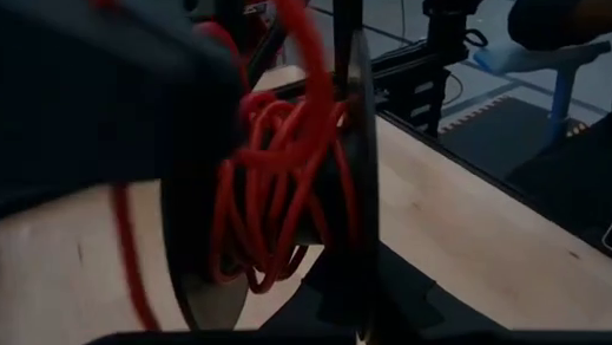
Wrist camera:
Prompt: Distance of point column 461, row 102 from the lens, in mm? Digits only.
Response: 2209

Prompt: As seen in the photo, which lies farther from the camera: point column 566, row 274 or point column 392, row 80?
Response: point column 392, row 80

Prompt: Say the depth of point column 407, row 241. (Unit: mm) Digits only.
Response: 372

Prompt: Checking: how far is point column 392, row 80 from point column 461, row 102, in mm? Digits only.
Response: 1750

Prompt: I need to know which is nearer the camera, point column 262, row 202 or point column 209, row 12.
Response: point column 262, row 202

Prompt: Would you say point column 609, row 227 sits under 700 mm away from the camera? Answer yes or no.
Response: Yes

